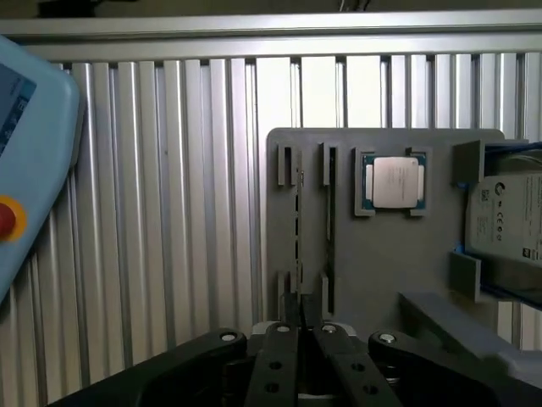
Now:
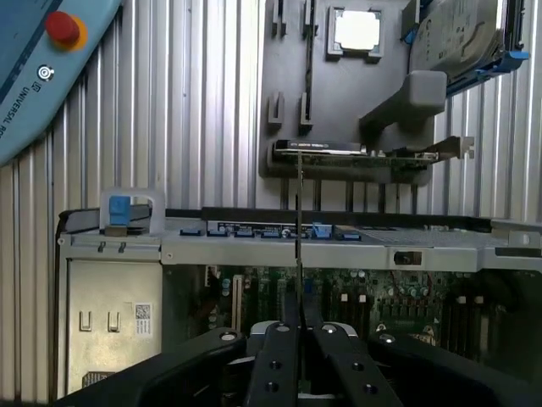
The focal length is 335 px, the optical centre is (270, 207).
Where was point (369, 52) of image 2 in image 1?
[411, 209]
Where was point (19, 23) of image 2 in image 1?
out of view
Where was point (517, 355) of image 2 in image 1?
out of view
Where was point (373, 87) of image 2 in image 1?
[416, 250]
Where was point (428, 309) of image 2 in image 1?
out of view
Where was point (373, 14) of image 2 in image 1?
[415, 160]
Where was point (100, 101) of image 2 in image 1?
[56, 282]
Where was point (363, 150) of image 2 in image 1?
hidden
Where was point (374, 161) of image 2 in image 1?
hidden
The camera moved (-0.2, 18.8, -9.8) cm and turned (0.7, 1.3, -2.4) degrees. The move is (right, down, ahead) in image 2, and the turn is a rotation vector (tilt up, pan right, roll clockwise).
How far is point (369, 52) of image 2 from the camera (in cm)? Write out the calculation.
Match in image 1: (411, 209)
Lens distortion: small
Corrected for the turn = (411, 209) rotated by (-0.7, -1.3, 2.4) degrees = (402, 219)
Shift in y = 219 - 52 = 167 px
Pixels from centre = 219 - 207 = 12 px
Depth = (focal length * move down - pixels from centre * move ahead) / shift = (335 * 18.8 - 12 * (-9.8)) / 167 = (6298 - (-117.6)) / 167 = 6415.6 / 167 = 38.4 cm
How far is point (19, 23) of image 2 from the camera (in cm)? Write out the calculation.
Match in image 1: out of view, so can't triangulate
Estimated depth ~ 35.6 cm
